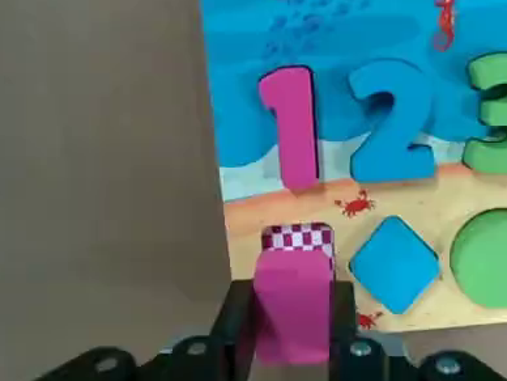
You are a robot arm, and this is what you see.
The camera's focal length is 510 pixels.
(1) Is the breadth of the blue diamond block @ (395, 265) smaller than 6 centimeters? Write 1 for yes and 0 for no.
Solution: 1
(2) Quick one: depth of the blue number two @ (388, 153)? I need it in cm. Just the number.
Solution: 16.6
